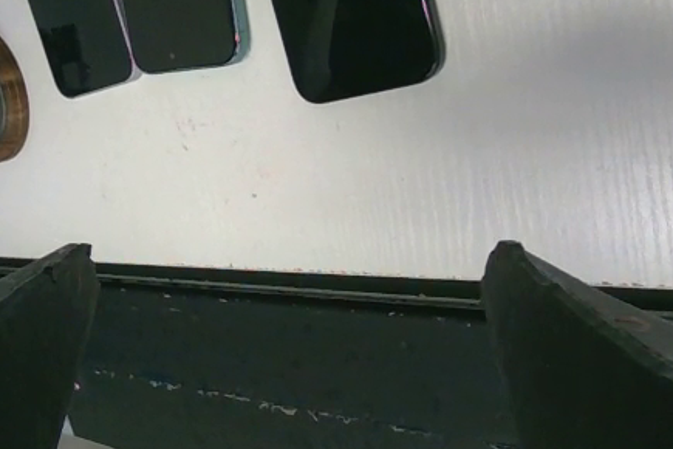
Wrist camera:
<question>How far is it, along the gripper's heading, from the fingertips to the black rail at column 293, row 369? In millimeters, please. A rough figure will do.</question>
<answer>70 mm</answer>
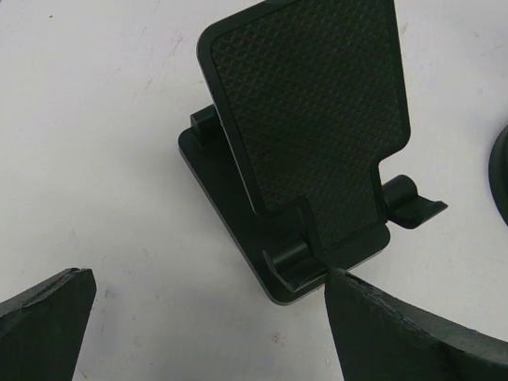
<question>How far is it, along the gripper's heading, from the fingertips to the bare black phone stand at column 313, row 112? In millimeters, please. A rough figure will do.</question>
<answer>43 mm</answer>
